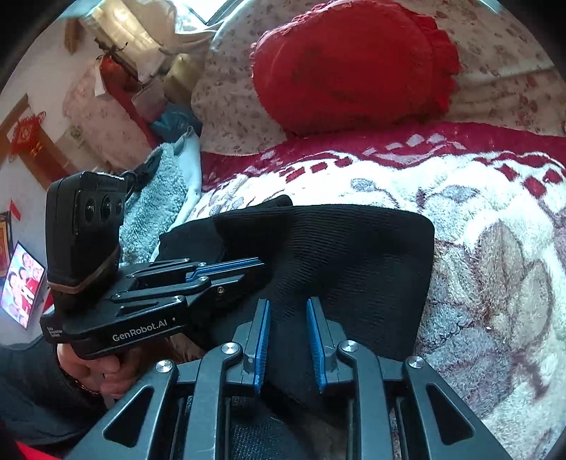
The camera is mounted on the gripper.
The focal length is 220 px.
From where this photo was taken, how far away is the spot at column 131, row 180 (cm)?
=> 49.1
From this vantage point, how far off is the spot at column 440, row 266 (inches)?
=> 4.1
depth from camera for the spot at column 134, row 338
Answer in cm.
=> 8.5
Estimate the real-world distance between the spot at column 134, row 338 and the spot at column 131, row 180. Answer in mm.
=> 599
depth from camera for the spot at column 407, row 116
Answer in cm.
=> 27.3
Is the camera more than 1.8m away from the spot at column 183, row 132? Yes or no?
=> No
